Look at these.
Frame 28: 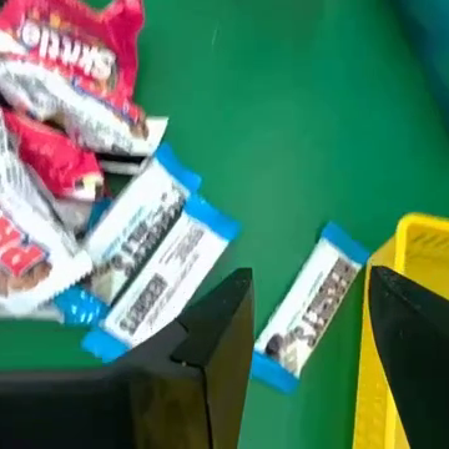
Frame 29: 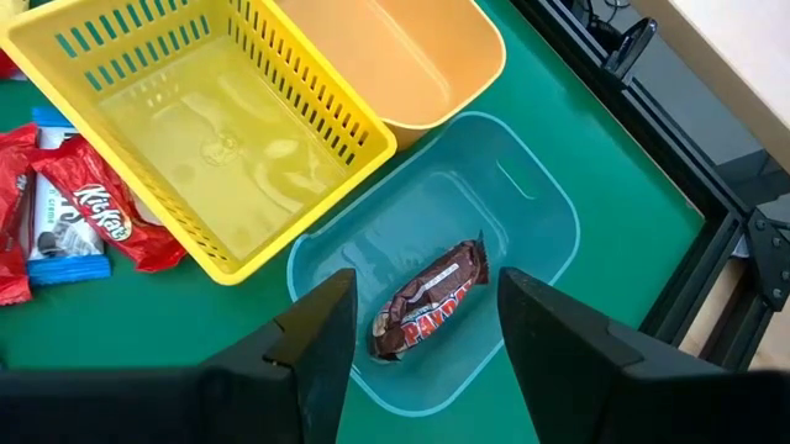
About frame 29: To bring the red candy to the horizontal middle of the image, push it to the right.
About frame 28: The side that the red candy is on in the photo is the left.
